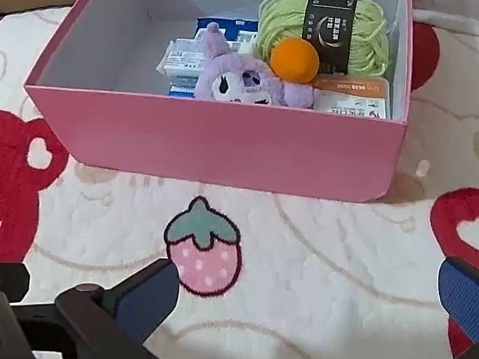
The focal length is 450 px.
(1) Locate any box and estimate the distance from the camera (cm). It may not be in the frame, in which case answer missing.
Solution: 221,139, 30.6cm
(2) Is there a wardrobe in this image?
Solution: No.
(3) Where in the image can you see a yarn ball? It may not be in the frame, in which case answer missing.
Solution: 279,21
